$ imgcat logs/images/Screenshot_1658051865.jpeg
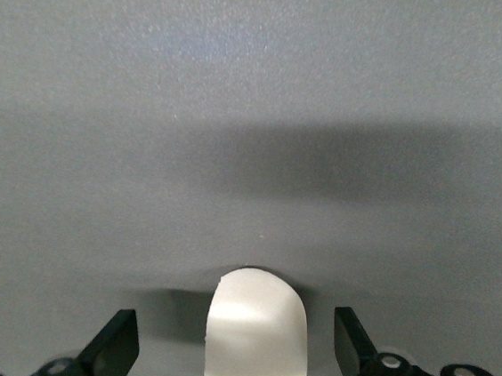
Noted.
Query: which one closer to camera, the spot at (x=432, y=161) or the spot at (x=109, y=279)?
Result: spot at (x=432, y=161)
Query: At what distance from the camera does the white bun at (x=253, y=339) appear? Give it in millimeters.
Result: 133
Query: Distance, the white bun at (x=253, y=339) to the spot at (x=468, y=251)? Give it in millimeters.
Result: 98
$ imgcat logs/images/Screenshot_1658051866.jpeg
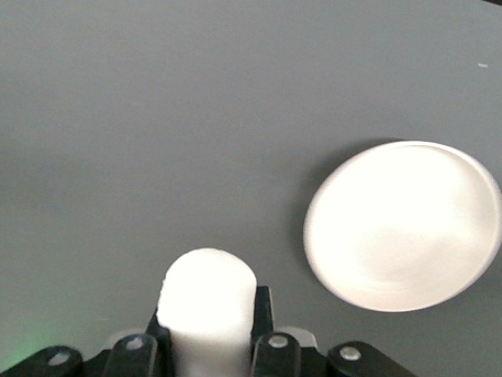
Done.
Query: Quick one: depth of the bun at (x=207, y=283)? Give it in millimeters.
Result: 141
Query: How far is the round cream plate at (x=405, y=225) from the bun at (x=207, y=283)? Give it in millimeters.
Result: 373
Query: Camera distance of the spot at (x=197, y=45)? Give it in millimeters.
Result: 401
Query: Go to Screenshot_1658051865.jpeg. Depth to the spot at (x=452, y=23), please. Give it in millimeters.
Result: 122
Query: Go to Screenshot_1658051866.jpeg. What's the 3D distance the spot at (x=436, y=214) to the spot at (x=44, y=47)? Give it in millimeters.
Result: 437
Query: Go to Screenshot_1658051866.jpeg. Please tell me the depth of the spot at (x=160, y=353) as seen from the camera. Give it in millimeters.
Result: 124
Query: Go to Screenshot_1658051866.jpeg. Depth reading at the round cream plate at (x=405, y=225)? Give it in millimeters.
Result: 466
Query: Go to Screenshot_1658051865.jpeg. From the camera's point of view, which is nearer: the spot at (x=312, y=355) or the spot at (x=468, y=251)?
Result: spot at (x=468, y=251)
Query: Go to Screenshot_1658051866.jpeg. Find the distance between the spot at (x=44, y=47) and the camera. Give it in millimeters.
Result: 406
